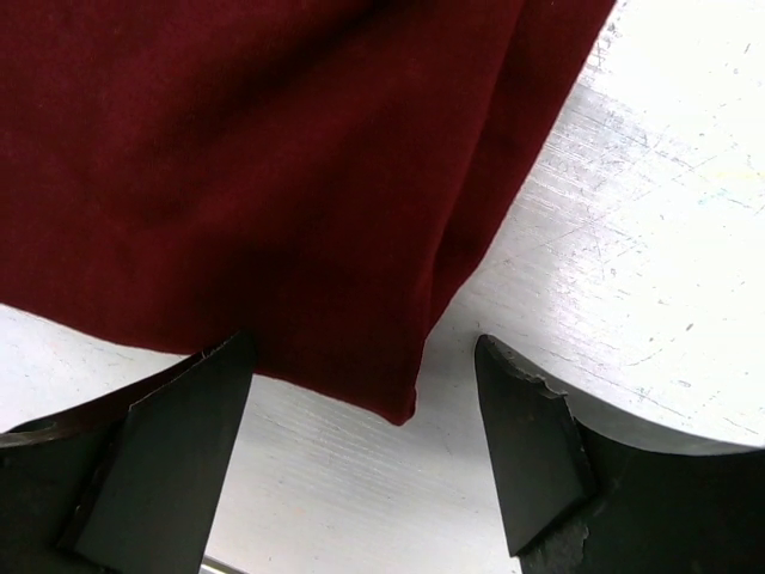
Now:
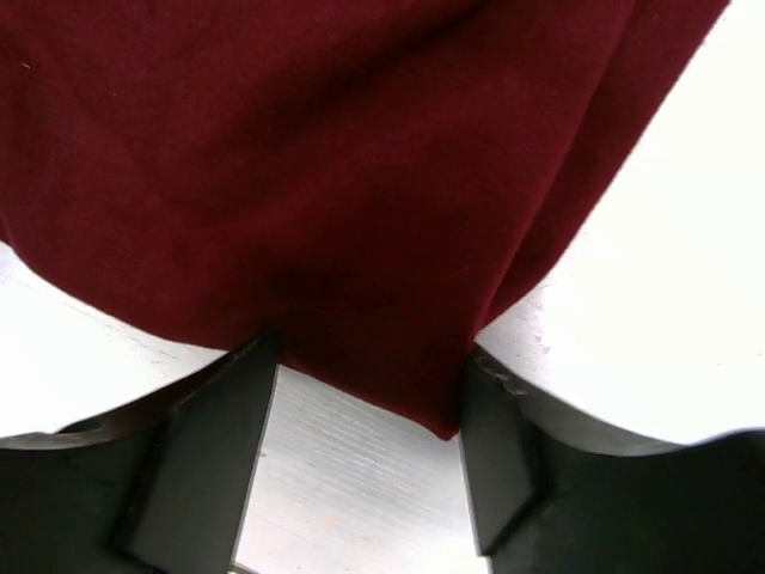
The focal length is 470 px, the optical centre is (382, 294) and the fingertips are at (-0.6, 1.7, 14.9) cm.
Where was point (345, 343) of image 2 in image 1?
[289, 337]
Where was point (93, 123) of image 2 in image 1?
[22, 136]
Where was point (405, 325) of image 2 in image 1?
[344, 317]
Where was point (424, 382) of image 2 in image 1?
[368, 370]
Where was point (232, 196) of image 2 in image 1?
[167, 199]
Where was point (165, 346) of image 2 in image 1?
[121, 349]
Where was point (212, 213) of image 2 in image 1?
[150, 217]
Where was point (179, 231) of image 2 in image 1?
[121, 237]
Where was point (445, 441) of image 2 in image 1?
[398, 427]
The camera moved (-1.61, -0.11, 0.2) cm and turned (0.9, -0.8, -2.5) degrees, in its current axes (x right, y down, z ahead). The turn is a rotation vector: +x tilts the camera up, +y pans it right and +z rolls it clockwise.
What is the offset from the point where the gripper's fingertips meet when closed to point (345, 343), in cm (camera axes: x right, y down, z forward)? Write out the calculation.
Match in image 1: (289, 337)
Lens distortion: small
Corrected for the turn = (289, 337) rotated by (-0.9, 0.8, 2.5) degrees = (294, 340)
Parallax in x = 294 − 345 = -51 px
Pixels from centre = 294 − 382 = -88 px
Depth = (focal length × move right − pixels from centre × move ahead) ÷ parallax = (470 × (-1.61) − (-88) × 0.2) ÷ (-51) = (-756.7 − (-17.6)) ÷ (-51) = -739.1 ÷ (-51) = 14.5 cm
Right of the camera = (x − centre x) × depth ÷ focal length = (345 − 382) × 14.5 ÷ 470 = -1.1 cm
Down from the camera = (y − centre y) × depth ÷ focal length = (343 − 294) × 14.5 ÷ 470 = 1.5 cm
From the fingertips = (right, down, depth) − fingertips = (-1.1, 1.5, 14.5) − (-0.6, 1.7, 14.9) = (-0.5, -0.2, -0.4) cm
If I closed now, would that point be between the fingertips? yes
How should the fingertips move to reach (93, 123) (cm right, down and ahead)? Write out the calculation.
Match in image 1: (22, 136)
Lens distortion: small
Corrected for the turn = (22, 136) rotated by (-0.9, 0.8, 2.5) degrees = (41, 131)
Parallax in x = 41 − 93 = -52 px
Pixels from centre = 41 − 382 = -341 px
Depth = (focal length × move right − pixels from centre × move ahead) ÷ parallax = (470 × (-1.61) − (-341) × 0.2) ÷ (-52) = (-756.7 − (-68.2)) ÷ (-52) = -688.5 ÷ (-52) = 13.2 cm
Right of the camera = (x − centre x) × depth ÷ focal length = (93 − 382) × 13.2 ÷ 470 = -8.1 cm
Down from the camera = (y − centre y) × depth ÷ focal length = (123 − 294) × 13.2 ÷ 470 = -4.8 cm
From the fingertips = (right, down, depth) − fingertips = (-8.1, -4.8, 13.2) − (-0.6, 1.7, 14.9) = (-7.5, -6.5, -1.7) cm
If I closed now, would that point be between the fingertips? no
